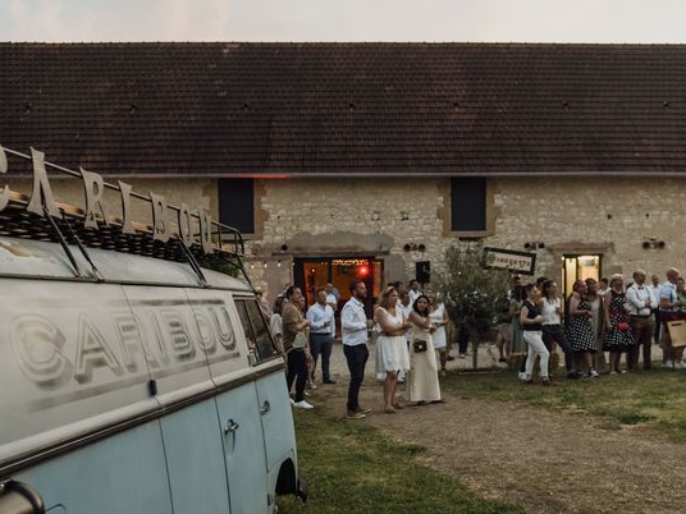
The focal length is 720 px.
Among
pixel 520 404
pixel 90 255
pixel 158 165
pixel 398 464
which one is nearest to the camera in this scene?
pixel 90 255

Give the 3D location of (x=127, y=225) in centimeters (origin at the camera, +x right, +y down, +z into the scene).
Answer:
(-107, -16, 358)

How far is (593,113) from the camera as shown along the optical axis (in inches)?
939

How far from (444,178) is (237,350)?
18016 mm

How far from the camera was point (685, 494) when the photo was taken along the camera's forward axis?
6.48 metres

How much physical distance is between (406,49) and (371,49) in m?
1.20

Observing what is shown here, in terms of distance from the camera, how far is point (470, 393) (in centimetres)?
1244

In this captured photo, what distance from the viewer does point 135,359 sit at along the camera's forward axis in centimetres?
310

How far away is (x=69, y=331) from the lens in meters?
2.65

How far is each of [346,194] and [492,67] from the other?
7.55 m

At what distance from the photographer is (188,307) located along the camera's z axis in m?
4.00

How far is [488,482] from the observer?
704 cm

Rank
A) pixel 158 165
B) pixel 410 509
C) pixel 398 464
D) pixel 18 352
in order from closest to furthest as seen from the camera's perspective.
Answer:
1. pixel 18 352
2. pixel 410 509
3. pixel 398 464
4. pixel 158 165

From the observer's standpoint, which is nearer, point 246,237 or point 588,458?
point 588,458

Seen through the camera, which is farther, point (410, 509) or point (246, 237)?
point (246, 237)

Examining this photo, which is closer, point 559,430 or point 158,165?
point 559,430

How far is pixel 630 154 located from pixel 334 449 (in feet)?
57.1

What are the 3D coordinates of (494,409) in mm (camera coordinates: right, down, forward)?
(2263, 2283, 10833)

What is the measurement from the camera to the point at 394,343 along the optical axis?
1076cm

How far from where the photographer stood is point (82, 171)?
3217 millimetres

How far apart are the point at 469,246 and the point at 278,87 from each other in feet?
27.8

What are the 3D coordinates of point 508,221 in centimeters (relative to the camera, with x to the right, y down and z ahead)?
(506, -108, 2223)

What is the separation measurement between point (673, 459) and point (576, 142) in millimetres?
16539
